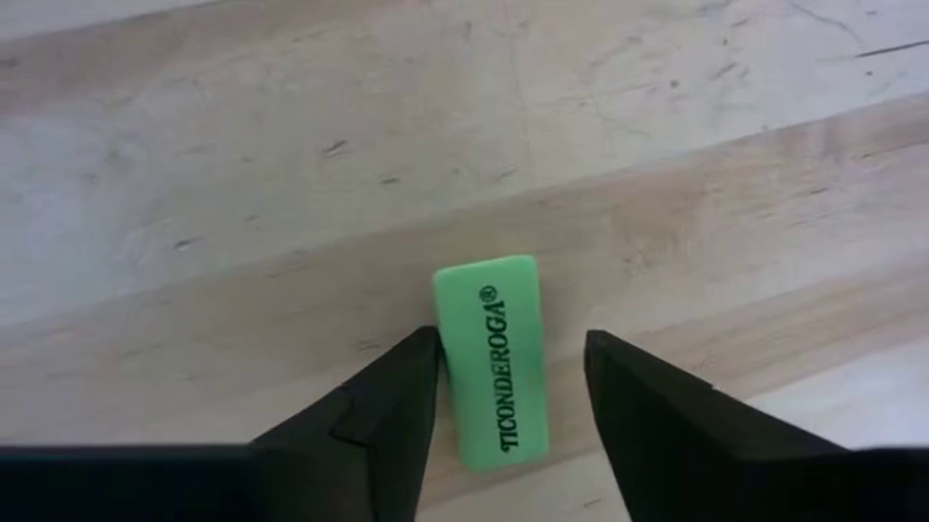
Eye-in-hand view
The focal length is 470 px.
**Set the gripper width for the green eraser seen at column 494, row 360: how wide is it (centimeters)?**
From the image, the width of the green eraser seen at column 494, row 360 is estimated at 2.1 centimeters.

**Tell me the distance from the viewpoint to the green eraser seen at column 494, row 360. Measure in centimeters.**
From where the picture was taken, the green eraser seen at column 494, row 360 is about 10.2 centimeters away.

